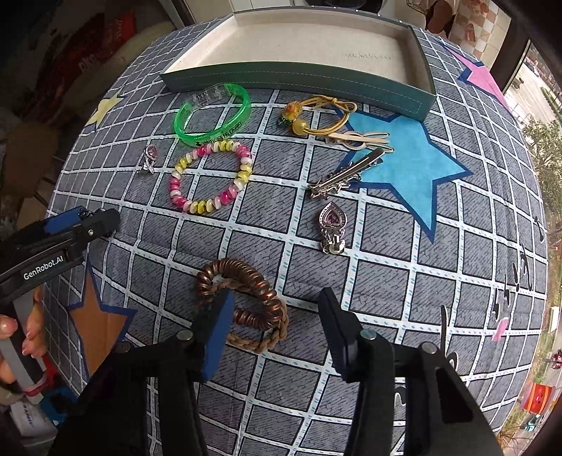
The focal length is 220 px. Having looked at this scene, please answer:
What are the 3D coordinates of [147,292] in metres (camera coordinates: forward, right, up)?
(0.151, -0.104, -0.043)

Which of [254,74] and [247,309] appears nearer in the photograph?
[247,309]

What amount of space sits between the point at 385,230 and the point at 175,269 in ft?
0.50

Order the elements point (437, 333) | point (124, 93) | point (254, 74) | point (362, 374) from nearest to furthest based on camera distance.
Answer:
point (362, 374), point (437, 333), point (254, 74), point (124, 93)

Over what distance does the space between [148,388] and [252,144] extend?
23.2 cm

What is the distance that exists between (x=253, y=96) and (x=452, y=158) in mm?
195

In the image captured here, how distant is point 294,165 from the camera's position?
6.00 inches

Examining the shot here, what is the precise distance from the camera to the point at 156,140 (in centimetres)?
18.8

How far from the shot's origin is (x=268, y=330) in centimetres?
13.0

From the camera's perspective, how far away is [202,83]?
18.4cm

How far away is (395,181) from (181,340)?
162mm

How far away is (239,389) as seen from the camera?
123 millimetres

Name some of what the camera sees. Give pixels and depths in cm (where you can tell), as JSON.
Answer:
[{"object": "brown coil hair tie", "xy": [242, 296]}, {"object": "small pink brooch", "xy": [149, 158], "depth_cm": 17.4}, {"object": "green bangle", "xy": [213, 114]}, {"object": "yellow cord tie", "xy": [316, 111]}, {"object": "empty green-sided box", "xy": [299, 75], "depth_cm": 15.0}, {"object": "pink-yellow bead bracelet", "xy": [211, 175]}]

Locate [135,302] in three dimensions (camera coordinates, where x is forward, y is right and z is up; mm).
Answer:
(151, -120, -54)

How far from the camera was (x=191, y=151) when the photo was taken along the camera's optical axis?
173 millimetres

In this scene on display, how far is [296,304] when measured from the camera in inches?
5.16

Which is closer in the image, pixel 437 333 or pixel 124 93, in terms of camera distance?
pixel 437 333

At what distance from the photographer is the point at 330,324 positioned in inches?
3.58
